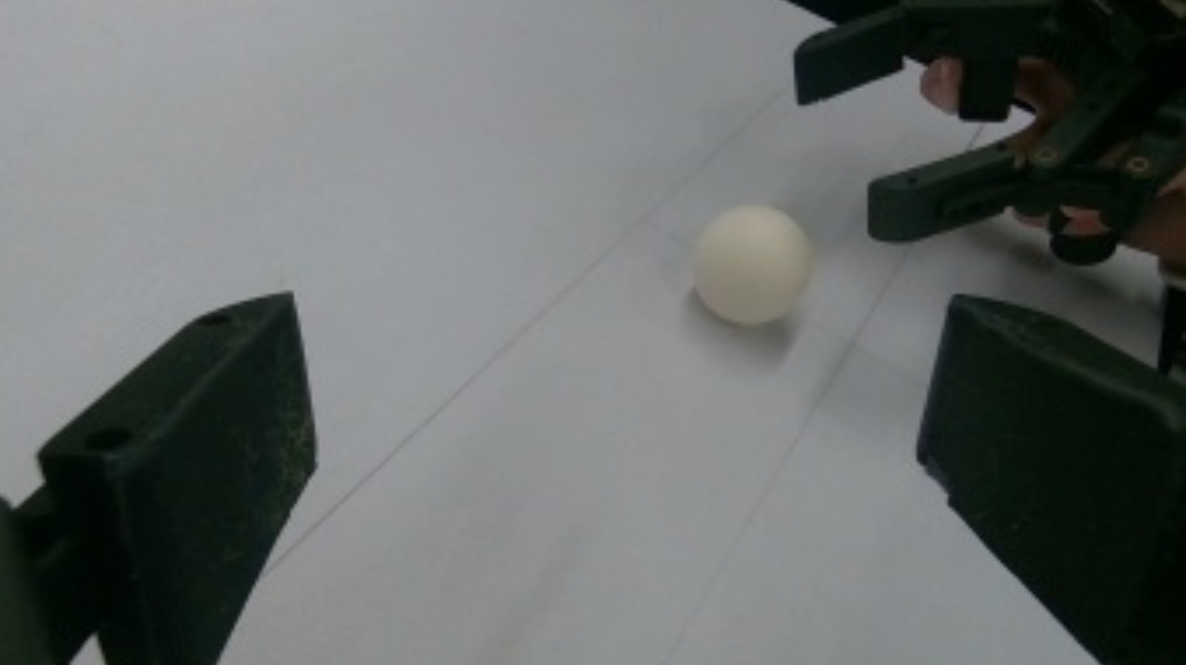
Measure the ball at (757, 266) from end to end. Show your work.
Real size: about 3.8 cm
Endpoints: (695, 254), (809, 277)
Size in pixels = sqrt((809 - 695)^2 + (277 - 254)^2) = 116 px
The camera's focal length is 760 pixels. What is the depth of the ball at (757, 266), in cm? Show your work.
Depth = focal length * real size / size in pixels = 760 * 3.8 / 116 = 24.9 cm
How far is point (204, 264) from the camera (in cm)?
24.0
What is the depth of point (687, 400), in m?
0.247
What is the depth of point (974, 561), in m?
0.230
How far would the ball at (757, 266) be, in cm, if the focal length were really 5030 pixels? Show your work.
Depth = focal length * real size / size in pixels = 5030 * 3.8 / 116 = 164.8 cm
